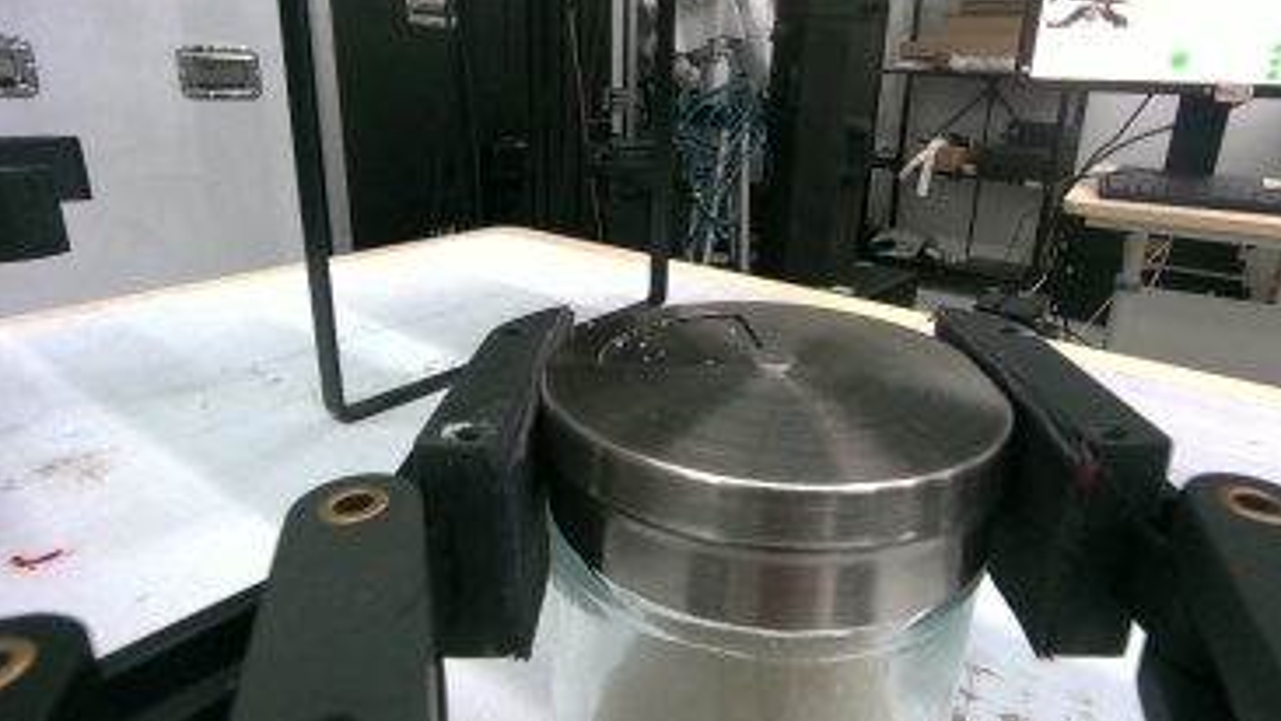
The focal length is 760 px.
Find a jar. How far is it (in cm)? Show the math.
Position in the image: (771, 435)
Edge pixels: (554, 523), (985, 523)
Size in the image = 985 - 554 = 431 px
Physical size ~ 4.3 cm
Distance from the camera = focal length * physical size / size in the image = 760 * 4.3 / 431 = 7.6 cm
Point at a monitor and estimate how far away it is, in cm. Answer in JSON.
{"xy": [1209, 1], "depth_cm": 119.3}
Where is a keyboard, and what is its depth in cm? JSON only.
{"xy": [1226, 194], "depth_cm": 111.0}
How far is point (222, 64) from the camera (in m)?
1.57
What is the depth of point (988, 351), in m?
0.09
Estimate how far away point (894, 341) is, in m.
0.10
